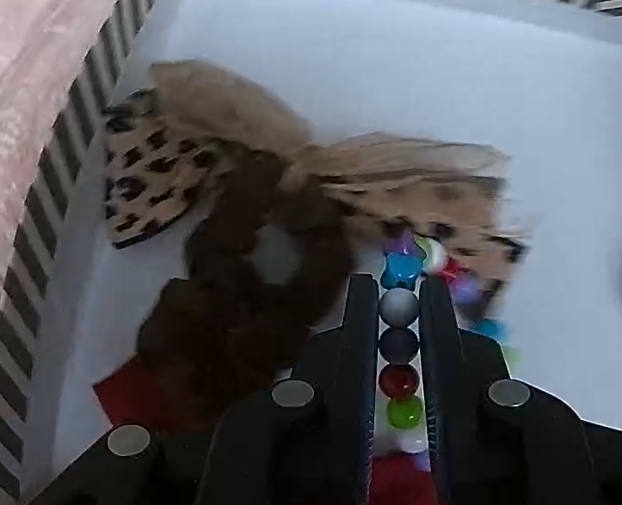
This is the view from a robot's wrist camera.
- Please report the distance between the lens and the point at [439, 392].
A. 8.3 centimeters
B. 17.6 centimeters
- A.
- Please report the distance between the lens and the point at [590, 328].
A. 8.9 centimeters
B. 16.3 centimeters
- B.
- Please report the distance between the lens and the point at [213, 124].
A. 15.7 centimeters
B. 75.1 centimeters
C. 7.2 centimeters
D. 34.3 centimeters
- A.
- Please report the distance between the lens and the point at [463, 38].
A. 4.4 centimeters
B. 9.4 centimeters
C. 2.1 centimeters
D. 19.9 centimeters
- D.
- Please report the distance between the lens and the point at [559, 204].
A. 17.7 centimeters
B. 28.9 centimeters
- A.
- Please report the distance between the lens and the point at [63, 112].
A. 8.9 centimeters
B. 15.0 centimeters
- B.
